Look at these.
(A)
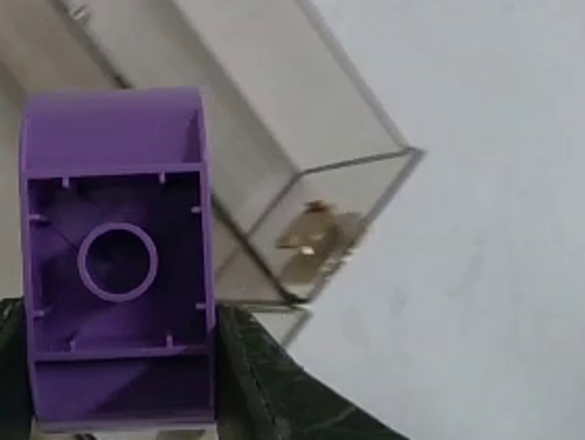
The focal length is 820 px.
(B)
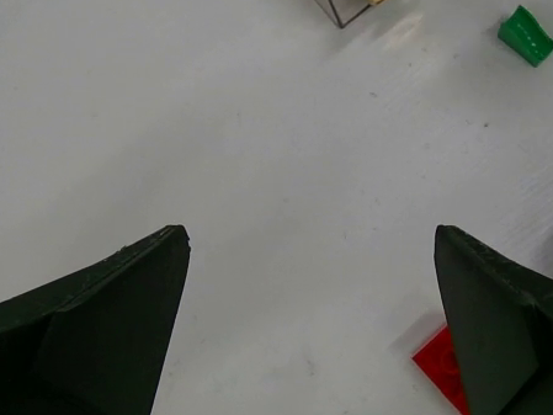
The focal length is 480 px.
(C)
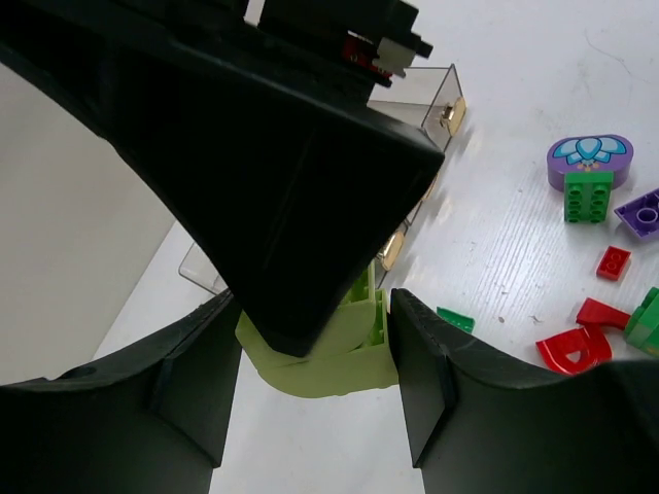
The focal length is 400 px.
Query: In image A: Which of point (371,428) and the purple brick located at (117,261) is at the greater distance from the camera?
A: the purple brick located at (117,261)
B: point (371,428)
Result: A
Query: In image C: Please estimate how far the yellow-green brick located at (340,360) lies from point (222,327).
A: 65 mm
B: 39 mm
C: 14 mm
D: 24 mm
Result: B
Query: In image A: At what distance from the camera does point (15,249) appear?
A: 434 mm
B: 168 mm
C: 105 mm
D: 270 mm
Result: D
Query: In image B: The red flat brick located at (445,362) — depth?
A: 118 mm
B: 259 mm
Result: B
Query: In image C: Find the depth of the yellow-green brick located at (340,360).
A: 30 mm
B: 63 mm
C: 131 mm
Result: C
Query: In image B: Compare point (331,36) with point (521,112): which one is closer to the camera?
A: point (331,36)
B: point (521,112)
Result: B
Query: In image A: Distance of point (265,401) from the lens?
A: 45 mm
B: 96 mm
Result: B
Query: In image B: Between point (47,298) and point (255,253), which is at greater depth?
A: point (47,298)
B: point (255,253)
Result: B
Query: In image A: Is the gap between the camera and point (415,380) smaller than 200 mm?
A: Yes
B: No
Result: B
